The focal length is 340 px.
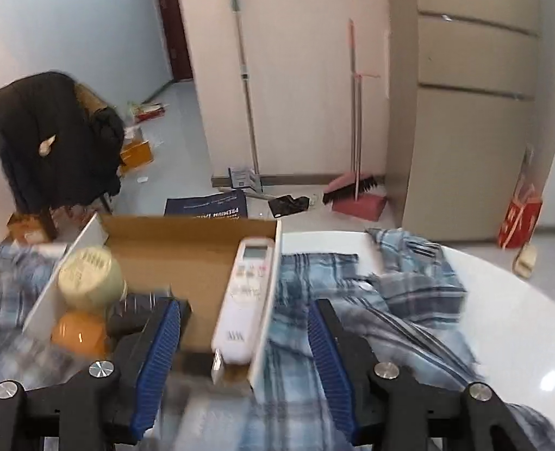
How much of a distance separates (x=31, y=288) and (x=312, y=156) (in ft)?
4.99

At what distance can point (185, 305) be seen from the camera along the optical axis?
12.09 inches

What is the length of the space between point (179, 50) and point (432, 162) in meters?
3.70

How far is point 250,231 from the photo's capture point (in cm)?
36.6

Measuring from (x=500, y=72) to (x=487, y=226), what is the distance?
2.277 feet

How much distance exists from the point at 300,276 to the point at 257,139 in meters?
1.41

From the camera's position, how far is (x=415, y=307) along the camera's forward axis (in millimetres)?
283

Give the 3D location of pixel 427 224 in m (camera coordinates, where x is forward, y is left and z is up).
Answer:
(1.334, -0.646, 0.004)

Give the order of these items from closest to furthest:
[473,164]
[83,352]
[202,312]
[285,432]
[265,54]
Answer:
[285,432] < [83,352] < [202,312] < [473,164] < [265,54]

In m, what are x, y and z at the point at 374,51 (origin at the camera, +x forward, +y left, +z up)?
(1.336, -0.463, 0.783)

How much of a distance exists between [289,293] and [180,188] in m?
1.71

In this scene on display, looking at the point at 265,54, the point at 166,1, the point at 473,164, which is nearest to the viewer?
the point at 473,164

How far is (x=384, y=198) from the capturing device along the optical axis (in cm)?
162.3

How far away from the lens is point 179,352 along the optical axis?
0.25 meters

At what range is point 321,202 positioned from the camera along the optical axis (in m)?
1.67

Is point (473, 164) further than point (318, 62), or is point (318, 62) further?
point (318, 62)

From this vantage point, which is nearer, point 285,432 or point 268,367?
point 285,432

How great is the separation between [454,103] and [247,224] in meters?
1.01

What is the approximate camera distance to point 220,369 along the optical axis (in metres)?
0.24

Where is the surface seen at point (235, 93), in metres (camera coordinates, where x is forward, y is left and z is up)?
(1.526, 0.196, 0.640)

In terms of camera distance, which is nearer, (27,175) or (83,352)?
(83,352)

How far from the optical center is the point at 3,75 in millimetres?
1398

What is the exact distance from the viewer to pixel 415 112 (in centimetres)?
106.2
